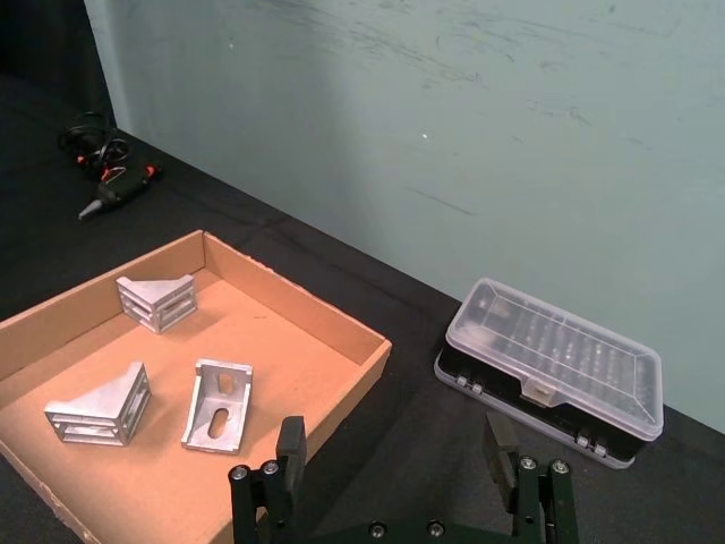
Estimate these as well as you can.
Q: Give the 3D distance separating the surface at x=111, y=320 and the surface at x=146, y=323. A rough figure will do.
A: About 0.03 m, straight-line.
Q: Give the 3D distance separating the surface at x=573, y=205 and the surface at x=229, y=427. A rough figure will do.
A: About 0.52 m, straight-line.
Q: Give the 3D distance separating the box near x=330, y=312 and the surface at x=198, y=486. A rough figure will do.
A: About 0.15 m, straight-line.
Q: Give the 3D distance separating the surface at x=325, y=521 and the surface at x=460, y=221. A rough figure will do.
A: About 0.53 m, straight-line.
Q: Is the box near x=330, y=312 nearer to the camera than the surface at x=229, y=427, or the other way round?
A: It's the surface at x=229, y=427.
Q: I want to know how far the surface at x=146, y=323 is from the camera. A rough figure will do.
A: Roughly 0.35 m from the viewpoint.
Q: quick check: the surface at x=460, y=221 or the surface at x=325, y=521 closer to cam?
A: The surface at x=325, y=521, I think.
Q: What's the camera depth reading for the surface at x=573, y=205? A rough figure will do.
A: 0.60 m from the camera.
